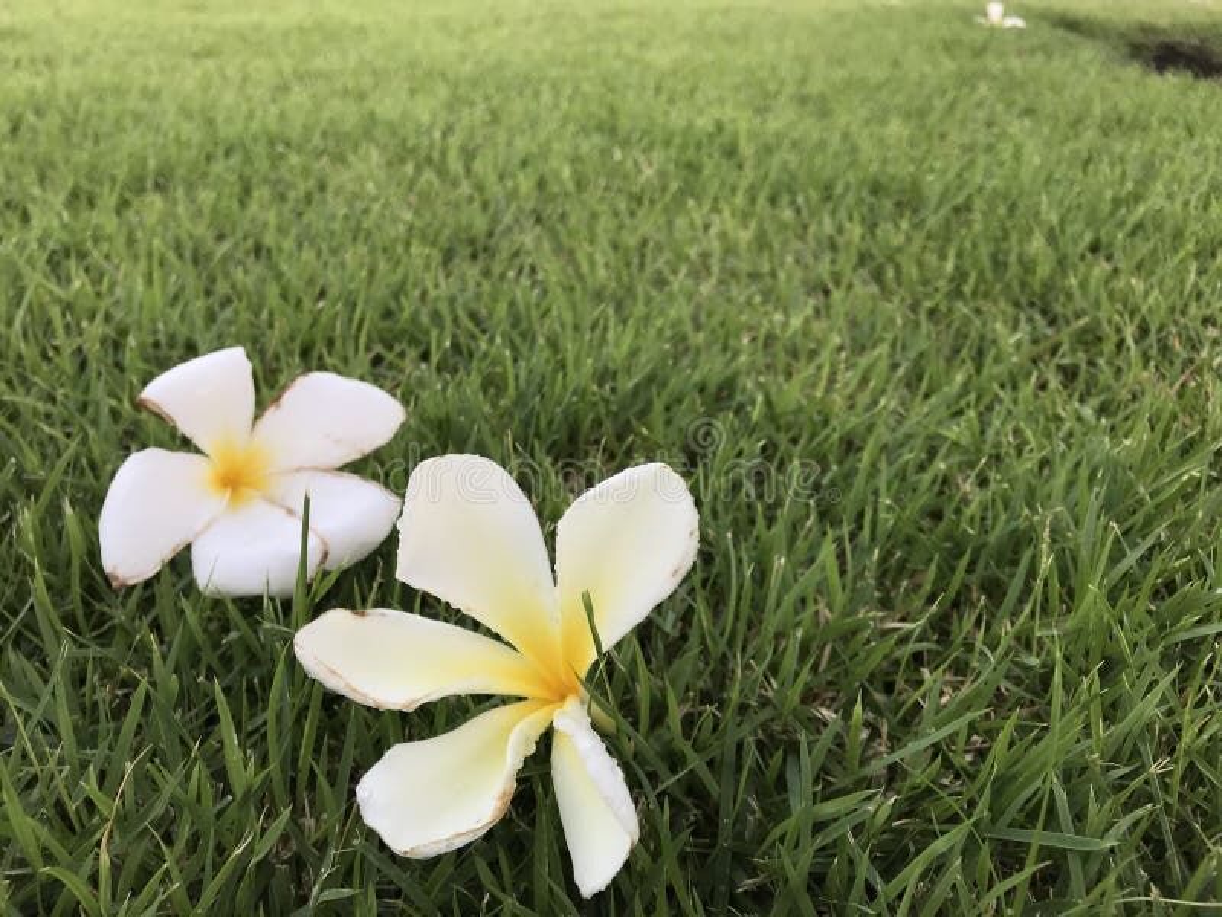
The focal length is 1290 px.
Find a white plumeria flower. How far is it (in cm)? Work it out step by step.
Location: (535, 667)
Endpoints: (425, 856), (630, 468)
Size in pixels = sqrt((630 - 425)^2 + (856 - 468)^2) = 439 px
Actual size: about 6.9 cm
Depth = focal length * actual size / size in pixels = 1290 * 6.9 / 439 = 20.3 cm
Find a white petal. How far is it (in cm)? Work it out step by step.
Location: (407, 657)
Endpoints: (294, 645), (538, 679)
Size in pixels = sqrt((538 - 294)^2 + (679 - 645)^2) = 246 px
Actual size: about 3.9 cm
Depth = focal length * actual size / size in pixels = 1290 * 3.9 / 246 = 20.5 cm
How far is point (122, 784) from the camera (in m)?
0.21
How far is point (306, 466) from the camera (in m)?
0.26
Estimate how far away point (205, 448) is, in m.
0.26
